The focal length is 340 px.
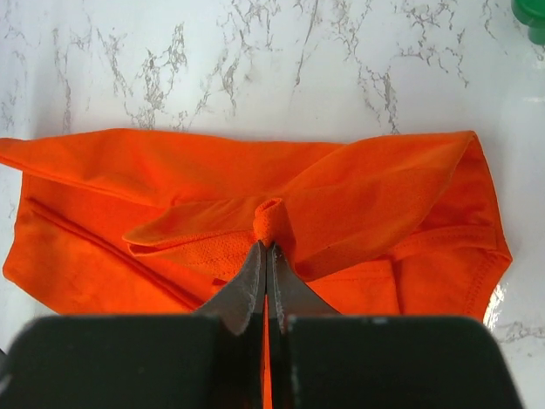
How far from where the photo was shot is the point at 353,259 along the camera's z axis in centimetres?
18.9

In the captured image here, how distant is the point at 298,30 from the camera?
11.48 inches

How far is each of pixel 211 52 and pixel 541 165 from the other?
0.949ft

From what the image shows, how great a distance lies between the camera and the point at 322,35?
0.923 ft

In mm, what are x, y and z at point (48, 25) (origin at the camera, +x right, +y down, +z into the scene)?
(-318, -254, 479)

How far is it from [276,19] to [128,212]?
0.821ft

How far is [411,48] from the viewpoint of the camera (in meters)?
0.248

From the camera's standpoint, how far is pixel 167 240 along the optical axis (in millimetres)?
202

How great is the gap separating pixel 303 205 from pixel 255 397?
0.579 ft

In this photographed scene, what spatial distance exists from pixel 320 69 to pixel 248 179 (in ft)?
0.359

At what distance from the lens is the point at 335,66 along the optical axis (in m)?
0.275

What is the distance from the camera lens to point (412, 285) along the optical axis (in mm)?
238

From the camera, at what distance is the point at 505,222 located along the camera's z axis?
21.6 centimetres

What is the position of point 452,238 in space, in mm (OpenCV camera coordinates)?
(116, 22, 218)

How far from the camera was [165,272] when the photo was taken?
34.6cm

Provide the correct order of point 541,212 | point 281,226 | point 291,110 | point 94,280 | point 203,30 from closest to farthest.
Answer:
point 281,226, point 541,212, point 291,110, point 203,30, point 94,280

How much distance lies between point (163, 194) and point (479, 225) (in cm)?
26.3

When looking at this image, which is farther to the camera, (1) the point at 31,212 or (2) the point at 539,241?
(1) the point at 31,212

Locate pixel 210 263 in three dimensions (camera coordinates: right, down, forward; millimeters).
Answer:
(-32, 30, 175)

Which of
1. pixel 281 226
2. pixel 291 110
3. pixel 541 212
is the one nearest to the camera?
pixel 281 226

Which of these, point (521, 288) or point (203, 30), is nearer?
point (521, 288)

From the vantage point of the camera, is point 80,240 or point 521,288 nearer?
point 521,288

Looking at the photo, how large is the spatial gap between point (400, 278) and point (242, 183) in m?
0.148
